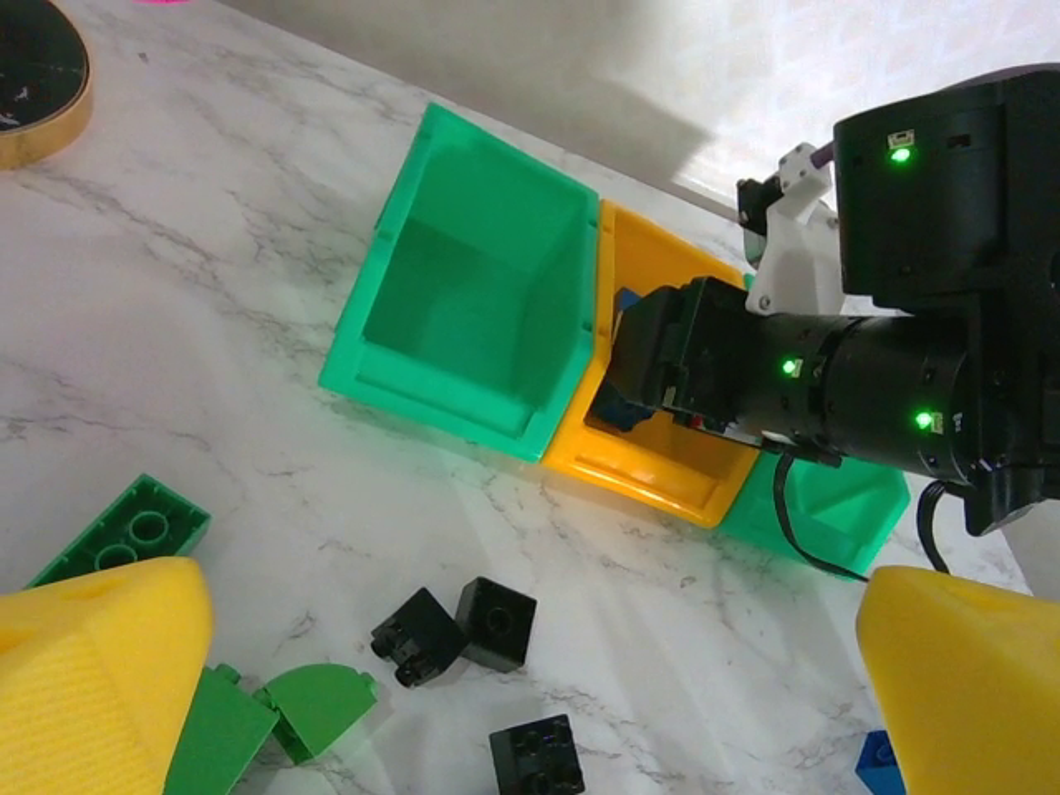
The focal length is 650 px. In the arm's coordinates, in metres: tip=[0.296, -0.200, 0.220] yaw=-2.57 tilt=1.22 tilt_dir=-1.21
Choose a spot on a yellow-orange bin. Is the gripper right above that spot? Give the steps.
Yellow-orange bin: at (638, 481)
Going straight down, the gripper lands at: (257, 761)
Error right in the image ~ 0.162 m
Error up in the image ~ 0.149 m
Image right, in the arm's axes = (cos(yaw), sin(yaw)) = (cos(-2.57), sin(-2.57)) = (-0.841, -0.541)
Image up, in the arm's axes = (-sin(yaw), cos(yaw)) = (0.541, -0.841)
Move = error right * image right + error up * image up = 0.162 * (-0.841, -0.541) + 0.149 * (0.541, -0.841) = (-0.056, -0.213) m
Target = tip + move = (0.296, -0.200) + (-0.056, -0.213) = (0.240, -0.413) m
Distance to move = sqrt((-0.056)**2 + (-0.213)**2) = 0.220 m
Lined up (within 0.02 m)? 0.220 >= 0.02, so no
